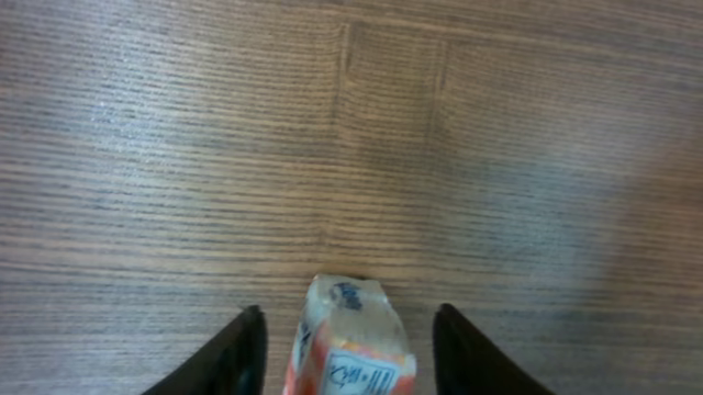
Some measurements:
camera-nearest of point column 432, row 87 and point column 648, row 228 = point column 432, row 87
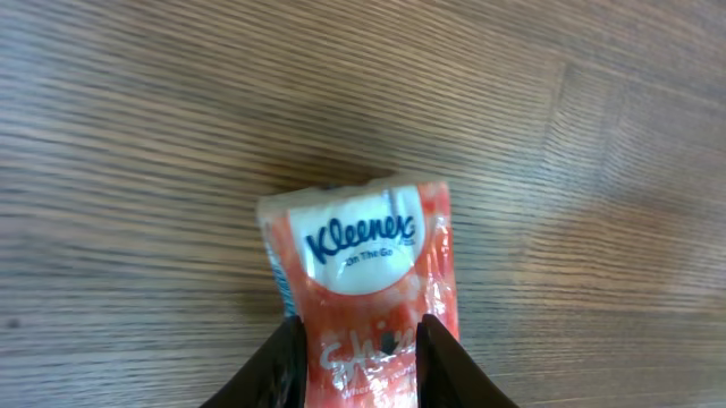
camera-nearest of point column 377, row 317 and point column 470, row 18 = point column 377, row 317
